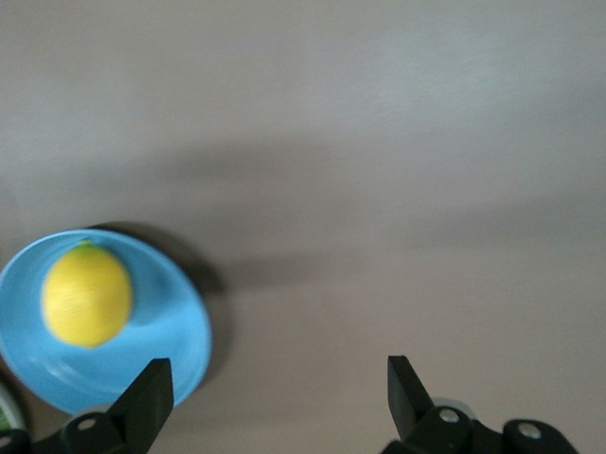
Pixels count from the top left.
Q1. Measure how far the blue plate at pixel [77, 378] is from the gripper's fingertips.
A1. 315 millimetres away.

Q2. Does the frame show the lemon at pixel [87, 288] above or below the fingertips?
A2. In the frame, the lemon at pixel [87, 288] is above the fingertips.

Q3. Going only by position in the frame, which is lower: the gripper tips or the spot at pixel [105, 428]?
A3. The spot at pixel [105, 428] is lower in the frame.

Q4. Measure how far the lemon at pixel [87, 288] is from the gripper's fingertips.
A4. 210 millimetres away.

